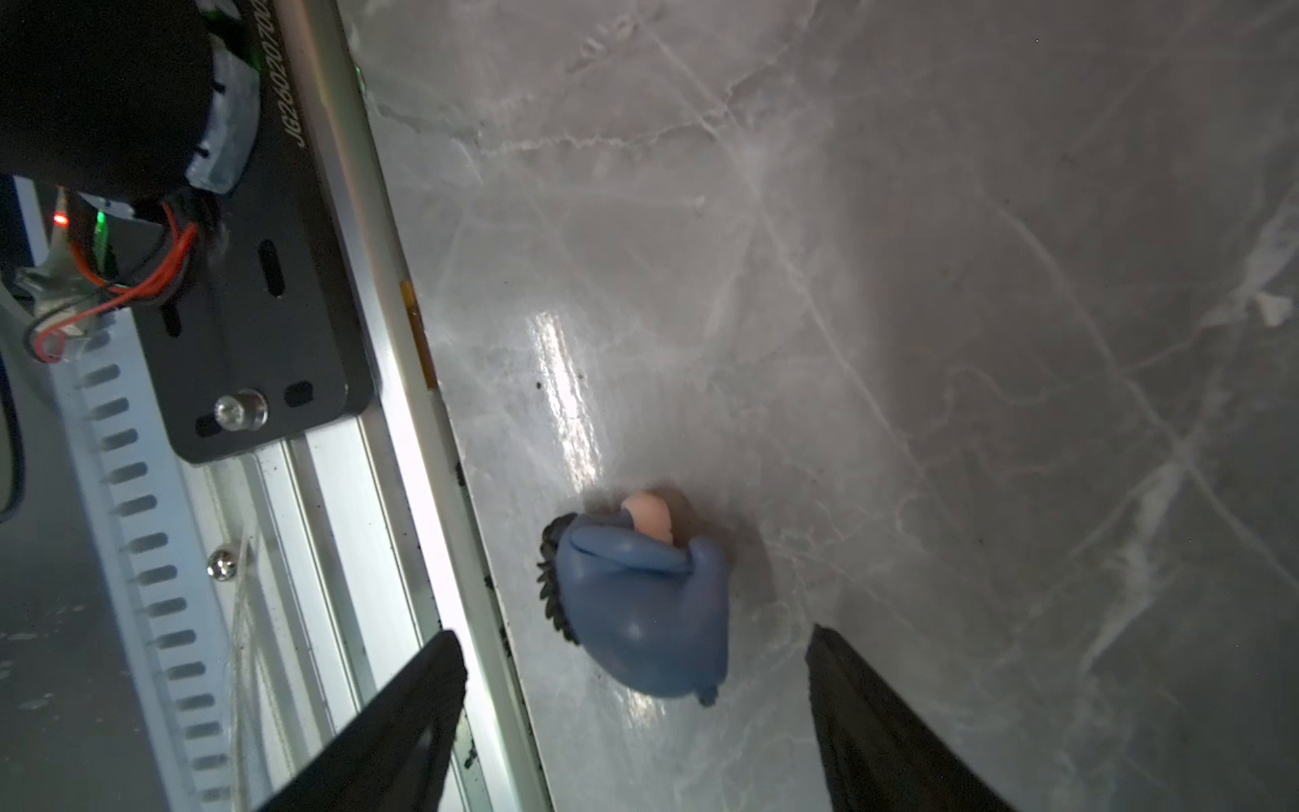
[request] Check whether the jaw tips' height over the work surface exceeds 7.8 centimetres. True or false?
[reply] False.
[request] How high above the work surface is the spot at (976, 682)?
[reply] About 0.0 centimetres.
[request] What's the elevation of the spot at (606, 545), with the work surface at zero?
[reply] About 2.1 centimetres.
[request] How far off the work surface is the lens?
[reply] About 12.2 centimetres.
